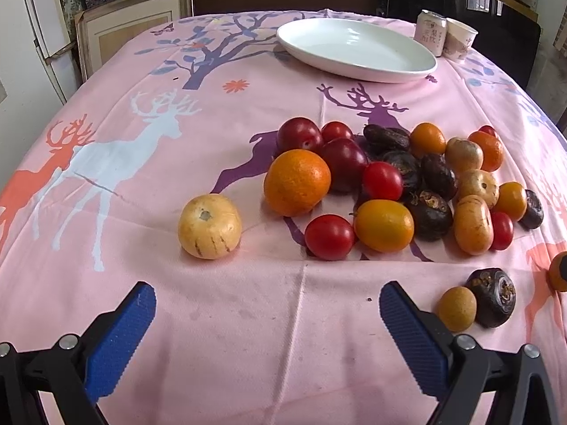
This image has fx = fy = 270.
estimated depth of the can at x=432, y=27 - 36.2 cm
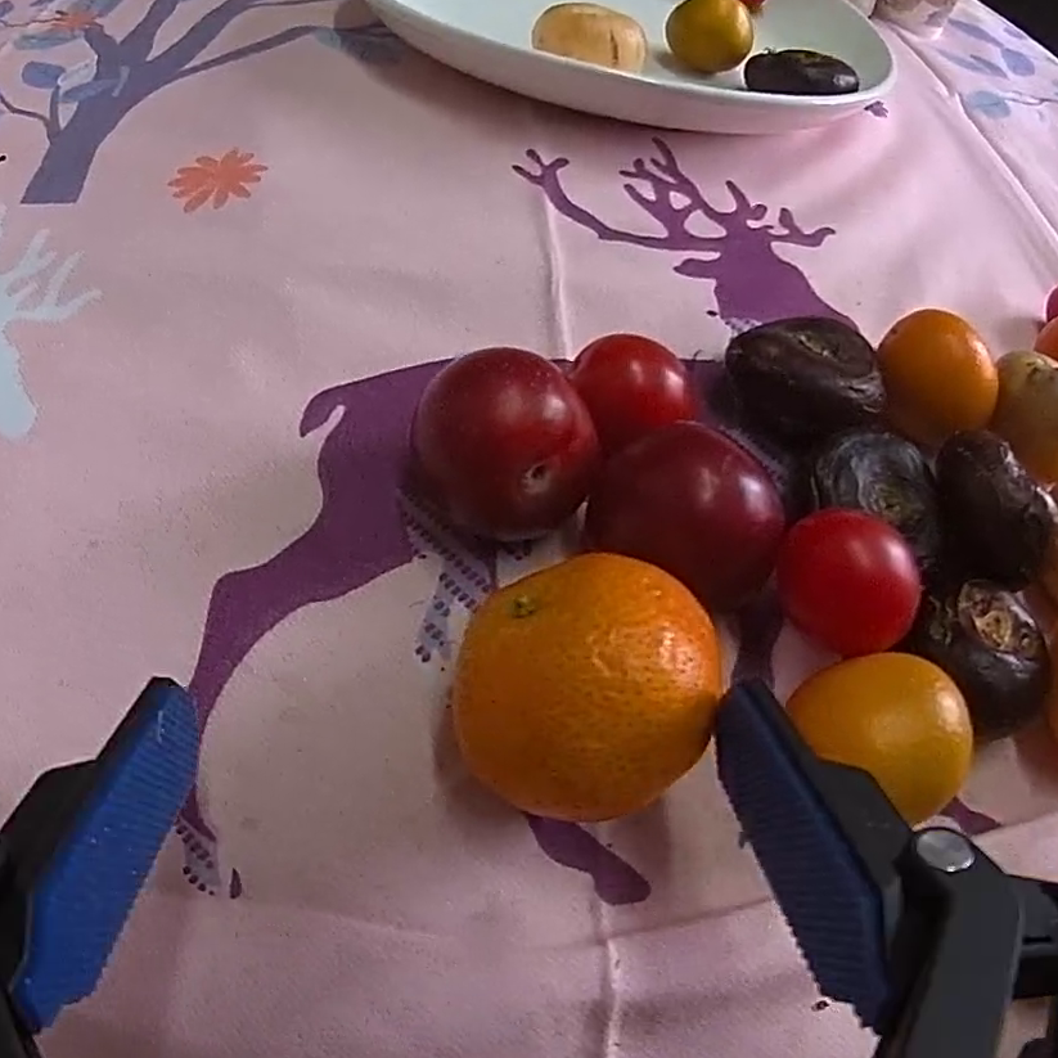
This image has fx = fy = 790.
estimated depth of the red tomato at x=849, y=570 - 13.4 cm
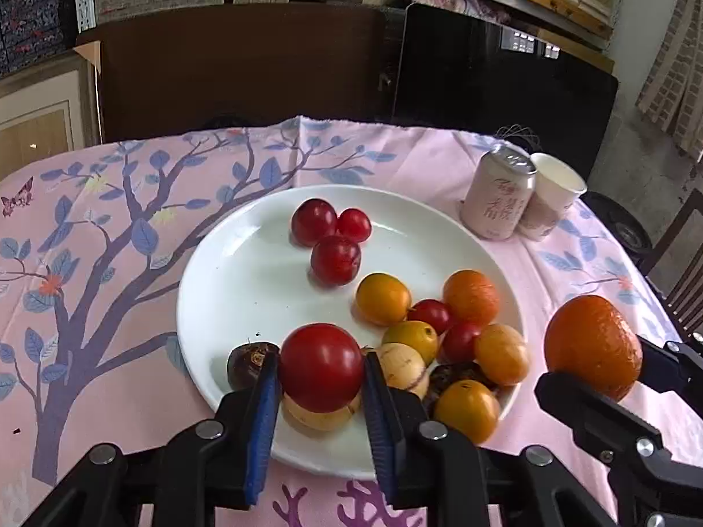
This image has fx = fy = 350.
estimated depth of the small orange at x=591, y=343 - 9.4 cm
